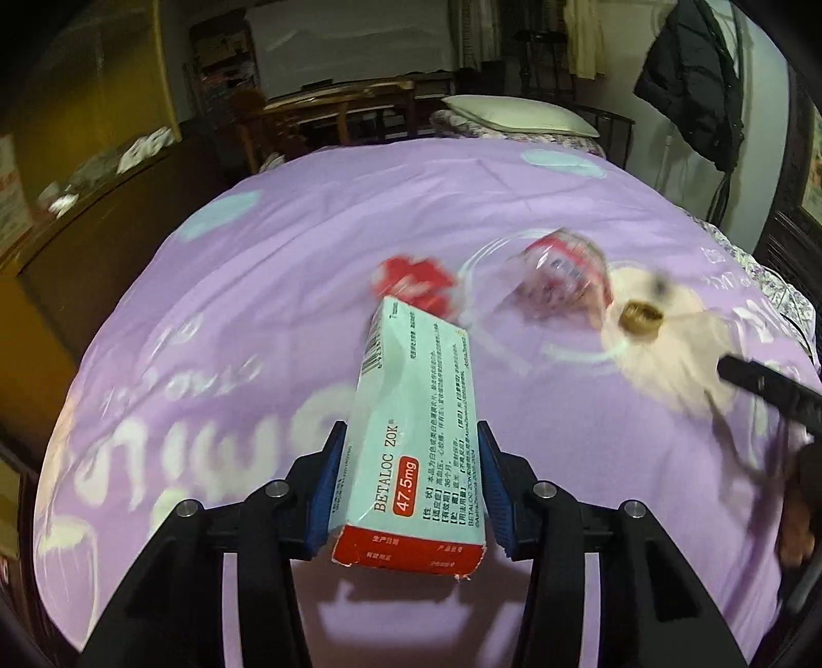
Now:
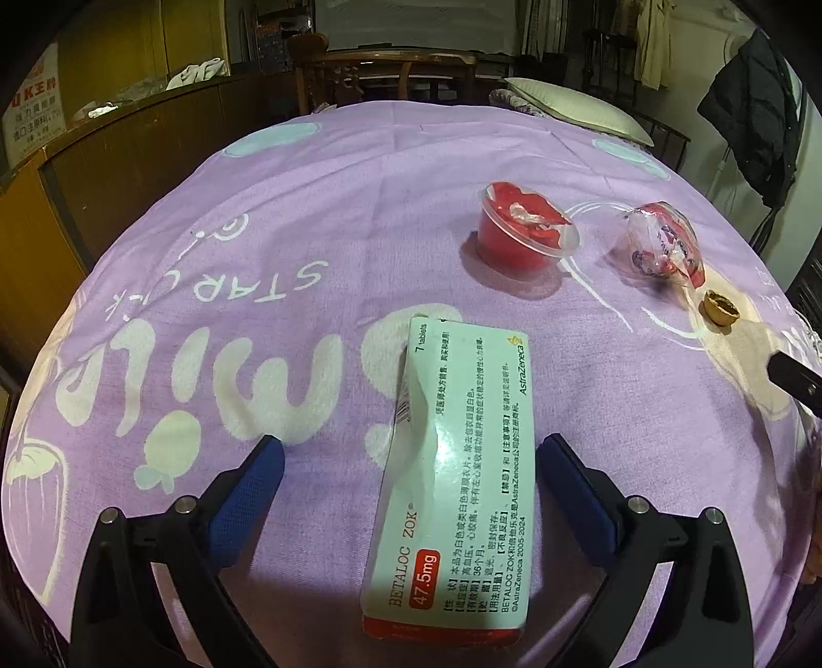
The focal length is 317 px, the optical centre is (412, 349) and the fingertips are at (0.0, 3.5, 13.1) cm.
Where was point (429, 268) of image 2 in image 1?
[340, 349]
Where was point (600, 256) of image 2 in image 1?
[503, 298]
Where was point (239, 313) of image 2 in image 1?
[203, 407]
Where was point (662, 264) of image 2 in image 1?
[562, 295]
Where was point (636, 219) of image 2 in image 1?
[531, 255]
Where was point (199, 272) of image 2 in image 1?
[167, 373]
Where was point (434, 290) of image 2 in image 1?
[346, 369]
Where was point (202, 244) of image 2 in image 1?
[167, 347]
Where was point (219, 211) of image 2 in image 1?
[177, 309]
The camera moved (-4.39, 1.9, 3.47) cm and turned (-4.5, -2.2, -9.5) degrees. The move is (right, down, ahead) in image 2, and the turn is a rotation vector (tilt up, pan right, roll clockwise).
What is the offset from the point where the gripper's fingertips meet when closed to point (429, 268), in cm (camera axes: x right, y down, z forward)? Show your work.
Same point in image 1: (340, 349)
Lens distortion: small
With the camera's turn undone = (340, 349) rotated by (4.5, 2.2, 9.5) degrees = (355, 313)
Parallax in x = 355 - 429 = -74 px
Pixels from centre = 355 - 412 = -57 px
Depth = (focal length × move right - pixels from centre × move ahead) / parallax = (317 × (-4.39) - (-57) × 3.47) / (-74) = (-1391.63 - (-197.79)) / (-74) = -1193.84 / (-74) = 16.1 cm
Right of the camera = (x - centre x) × depth / focal length = (429 - 412) × 16.1 / 317 = 0.9 cm
Down from the camera = (y - centre y) × depth / focal length = (268 - 349) × 16.1 / 317 = -4.1 cm
Offset = (right, down, depth) - fingertips = (0.9, -4.1, 16.1) - (0.0, 3.5, 13.1) = (0.9, -7.6, 3.0) cm
Would the fingertips close on that exact spot? no
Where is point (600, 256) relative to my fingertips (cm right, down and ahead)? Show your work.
Same point in image 1: (503, 298)
Lens distortion: too large to triangulate
Depth ≈ 17.1 cm
Right of the camera ≈ 12.0 cm
Down from the camera ≈ -5.9 cm
Offset = (right, down, depth) - fingertips = (12.0, -5.9, 17.1) - (0.0, 3.5, 13.1) = (12.0, -9.4, 4.0) cm
Would the fingertips close on that exact spot? no
